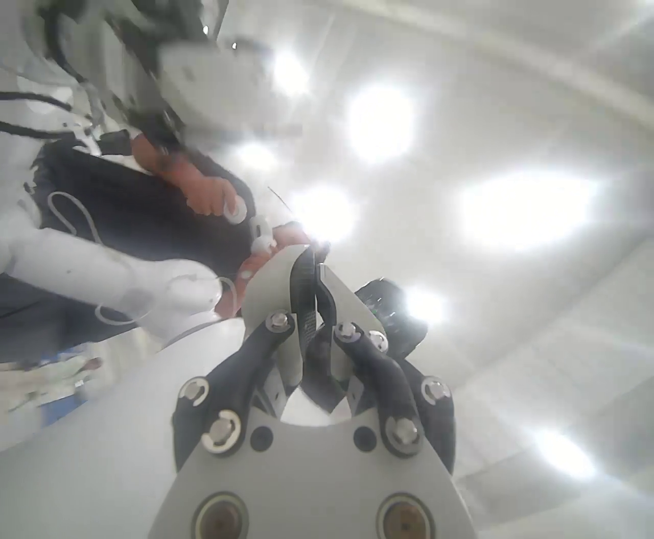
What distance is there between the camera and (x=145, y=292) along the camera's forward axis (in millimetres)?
404

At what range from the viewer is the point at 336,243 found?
380.8 centimetres

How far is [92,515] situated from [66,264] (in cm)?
31.4

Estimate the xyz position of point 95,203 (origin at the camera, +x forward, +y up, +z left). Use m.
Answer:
(0.664, 0.187, 0.634)

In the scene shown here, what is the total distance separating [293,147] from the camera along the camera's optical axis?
4263mm

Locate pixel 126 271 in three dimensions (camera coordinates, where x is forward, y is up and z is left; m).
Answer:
(0.385, -0.003, 0.310)

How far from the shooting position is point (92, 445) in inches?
8.73

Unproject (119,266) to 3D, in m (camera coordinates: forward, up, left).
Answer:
(0.379, 0.004, 0.317)

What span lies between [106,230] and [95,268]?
44.4 centimetres

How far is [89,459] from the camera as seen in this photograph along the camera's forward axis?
0.696 ft

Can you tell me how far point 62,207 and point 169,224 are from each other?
0.879 ft

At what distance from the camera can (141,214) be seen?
73.3cm

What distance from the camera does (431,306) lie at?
118.81 inches

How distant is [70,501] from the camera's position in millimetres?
185

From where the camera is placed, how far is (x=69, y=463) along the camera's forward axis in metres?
0.207
